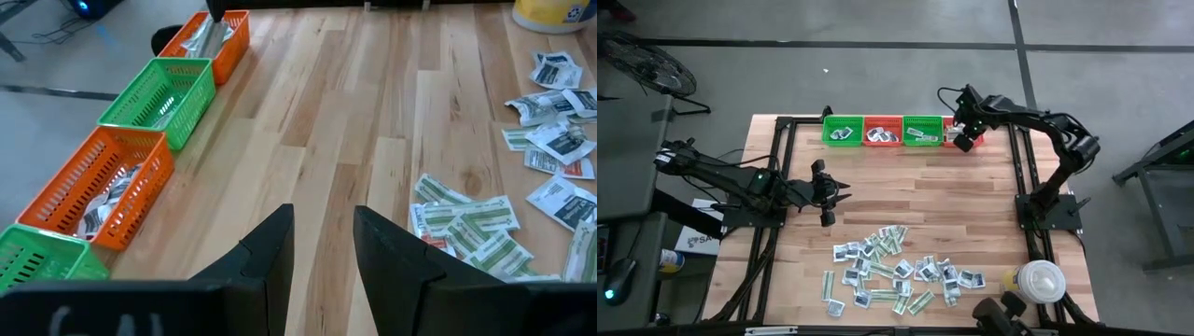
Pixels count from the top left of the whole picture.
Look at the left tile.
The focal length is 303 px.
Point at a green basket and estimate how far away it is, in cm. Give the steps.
Position in the image: (160, 97)
Edges: (133, 78), (199, 120)
Apparent size = sqrt((199 - 133)**2 + (120 - 78)**2) = 78 px
Actual size ~ 12.2 cm
Depth = focal length * actual size / apparent size = 303 * 12.2 / 78 = 47.4 cm
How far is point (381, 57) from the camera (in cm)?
48.8
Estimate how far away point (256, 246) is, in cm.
7.3
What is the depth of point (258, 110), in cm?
45.5
